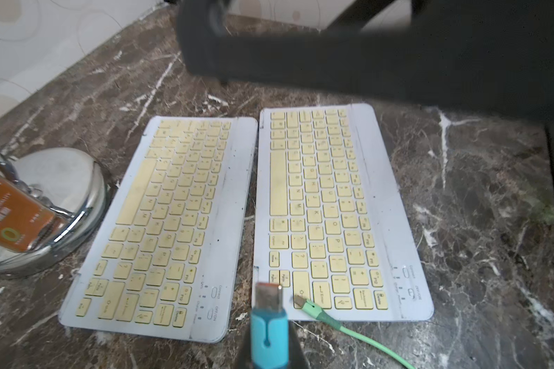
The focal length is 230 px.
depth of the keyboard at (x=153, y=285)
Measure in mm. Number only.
211

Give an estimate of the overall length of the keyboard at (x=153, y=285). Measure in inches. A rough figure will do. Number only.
10

